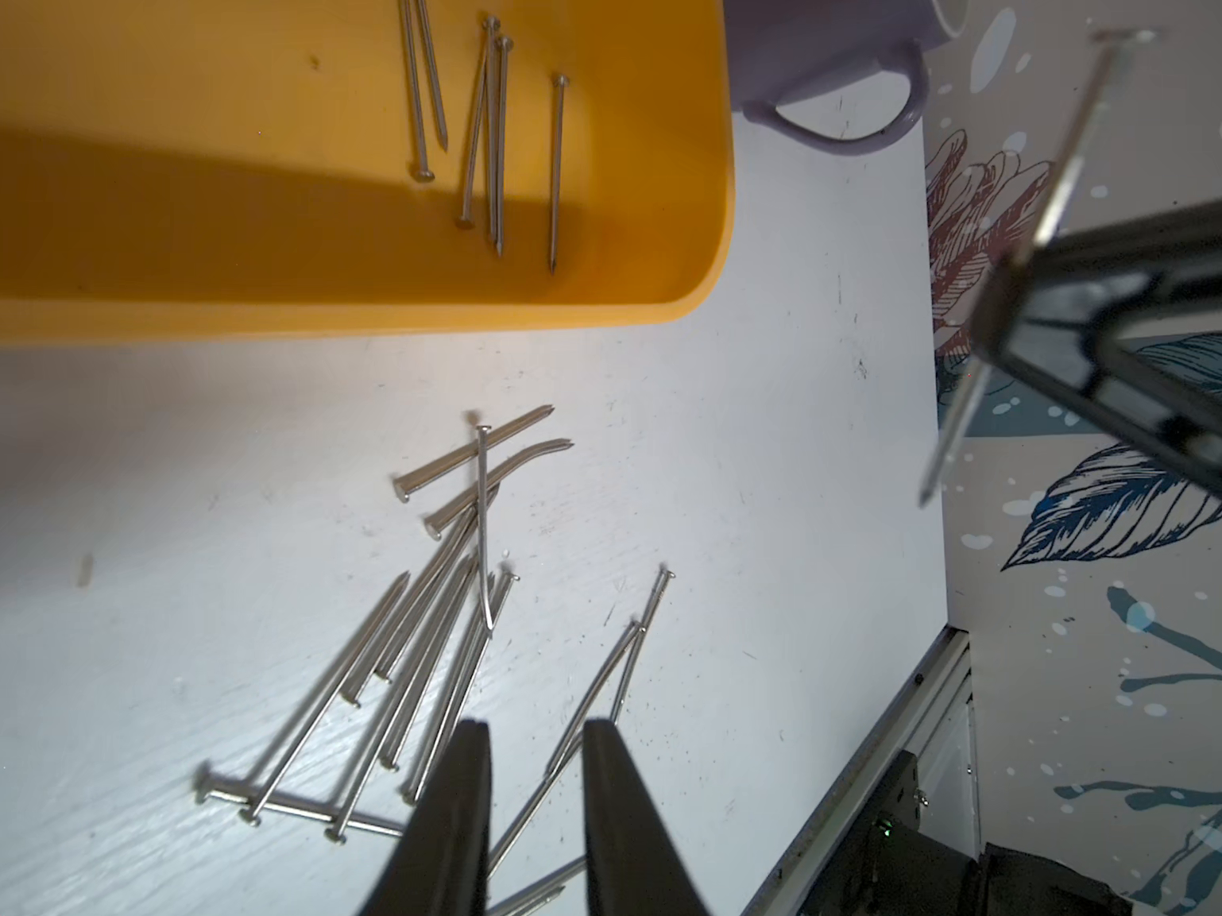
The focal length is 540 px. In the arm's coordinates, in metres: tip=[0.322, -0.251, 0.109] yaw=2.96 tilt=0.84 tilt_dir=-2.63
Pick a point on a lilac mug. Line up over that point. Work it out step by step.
Lilac mug: pixel (830, 63)
Going straight down, the gripper lands at: (343, 617)
Gap right in the picture ≈ 0.203 m
Gap up in the picture ≈ 0.220 m
Picture right, in the arm's axes = (cos(yaw), sin(yaw)) = (cos(2.96), sin(2.96)) = (-0.984, 0.181)
Picture up, in the arm's axes = (-sin(yaw), cos(yaw)) = (-0.181, -0.984)
Move = gap right × picture right + gap up × picture up = 0.203 × (-0.984, 0.181) + 0.220 × (-0.181, -0.984) = (-0.240, -0.180) m
Goal = tip + move = (0.322, -0.251) + (-0.240, -0.180) = (0.082, -0.431) m
Length of the move = √((-0.240)² + (-0.180)²) = 0.300 m
Lined up before moving (within 0.02 m)? 0.300 ≥ 0.02, so no
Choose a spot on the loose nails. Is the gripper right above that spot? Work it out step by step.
Loose nails: pixel (433, 651)
Going straight down, the gripper lands at: (343, 617)
Gap right in the picture ≈ 0.030 m
Gap up in the picture ≈ -0.016 m
Picture right, in the arm's axes = (cos(yaw), sin(yaw)) = (cos(2.96), sin(2.96)) = (-0.984, 0.181)
Picture up, in the arm's axes = (-sin(yaw), cos(yaw)) = (-0.181, -0.984)
Move = gap right × picture right + gap up × picture up = 0.030 × (-0.984, 0.181) + (-0.016) × (-0.181, -0.984) = (-0.027, 0.021) m
Goal = tip + move = (0.322, -0.251) + (-0.027, 0.021) = (0.295, -0.230) m
Length of the move = √((-0.027)² + 0.021²) = 0.034 m
Lined up (within 0.02 m)? 0.034 ≥ 0.02, so no
